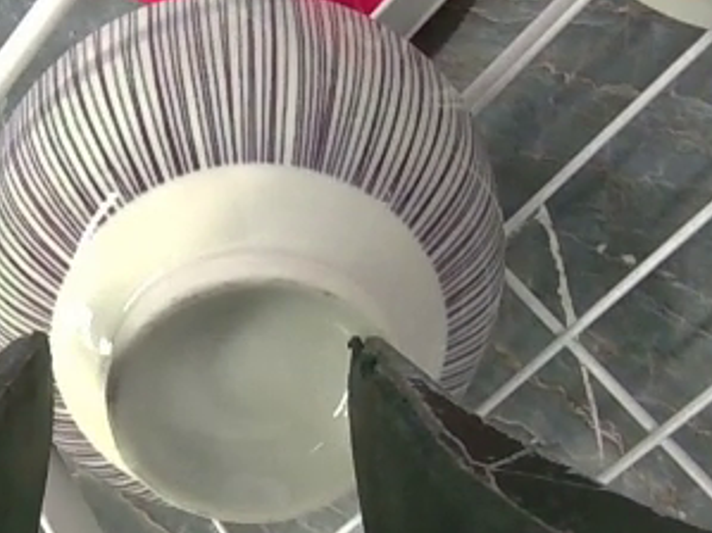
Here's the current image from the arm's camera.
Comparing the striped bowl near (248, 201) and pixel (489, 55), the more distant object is pixel (489, 55).
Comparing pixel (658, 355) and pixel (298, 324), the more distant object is pixel (658, 355).
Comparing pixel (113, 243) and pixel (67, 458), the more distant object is pixel (67, 458).
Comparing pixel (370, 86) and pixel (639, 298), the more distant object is pixel (639, 298).
